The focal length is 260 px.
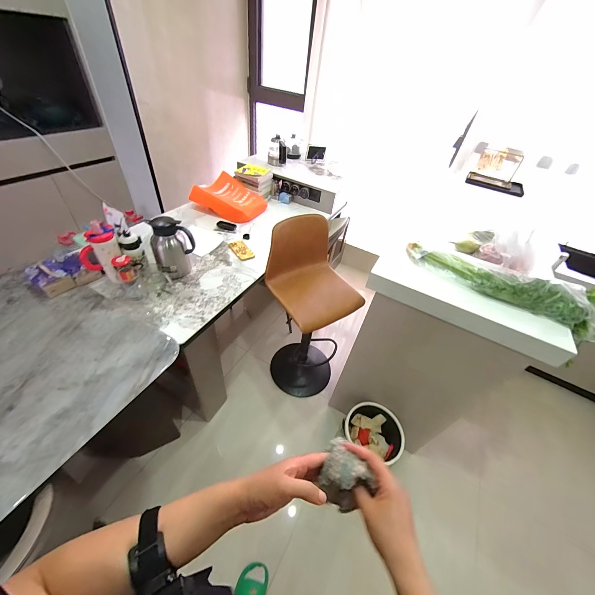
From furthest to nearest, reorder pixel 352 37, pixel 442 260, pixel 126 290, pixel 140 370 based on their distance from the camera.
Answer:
pixel 352 37 > pixel 126 290 > pixel 442 260 > pixel 140 370

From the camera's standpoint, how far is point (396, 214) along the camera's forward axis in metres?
2.317

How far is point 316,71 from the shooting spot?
6.499 ft

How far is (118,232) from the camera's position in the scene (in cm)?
102.6

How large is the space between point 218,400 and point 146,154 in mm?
1790

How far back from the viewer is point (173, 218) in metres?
1.058

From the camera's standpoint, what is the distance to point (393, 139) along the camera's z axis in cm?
207.7

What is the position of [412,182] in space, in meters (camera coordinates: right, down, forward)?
(0.948, -0.948, 2.162)

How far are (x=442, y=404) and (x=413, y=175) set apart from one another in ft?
5.718

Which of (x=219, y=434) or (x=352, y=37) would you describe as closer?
(x=219, y=434)

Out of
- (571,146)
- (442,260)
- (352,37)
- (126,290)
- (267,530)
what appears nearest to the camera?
(442,260)

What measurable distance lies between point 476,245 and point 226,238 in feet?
3.876

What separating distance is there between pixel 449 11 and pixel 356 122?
2.480ft

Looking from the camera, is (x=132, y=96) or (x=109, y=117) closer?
(x=132, y=96)

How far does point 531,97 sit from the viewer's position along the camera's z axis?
5.274 ft

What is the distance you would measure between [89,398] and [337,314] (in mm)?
947

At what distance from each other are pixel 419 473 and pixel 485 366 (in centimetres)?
64.3

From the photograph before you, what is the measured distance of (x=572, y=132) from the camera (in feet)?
5.232

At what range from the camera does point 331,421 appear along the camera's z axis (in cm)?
144.7

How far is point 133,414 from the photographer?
45.64 inches

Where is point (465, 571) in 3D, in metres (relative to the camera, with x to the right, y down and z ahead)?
(0.810, 1.319, 1.267)

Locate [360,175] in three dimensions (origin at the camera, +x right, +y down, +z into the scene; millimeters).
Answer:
(533, -1042, 2236)
